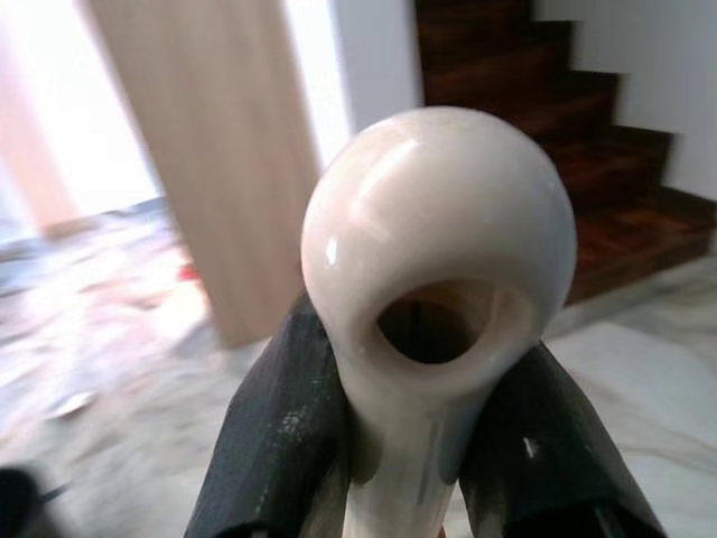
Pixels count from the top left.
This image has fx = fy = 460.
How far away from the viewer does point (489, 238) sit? 6.4cm
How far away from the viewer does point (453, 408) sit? 6.1cm
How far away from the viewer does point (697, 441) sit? 89.5cm
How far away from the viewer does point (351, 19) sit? 80.8cm
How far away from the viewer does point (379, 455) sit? 6.9cm
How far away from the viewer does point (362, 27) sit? 81.6cm
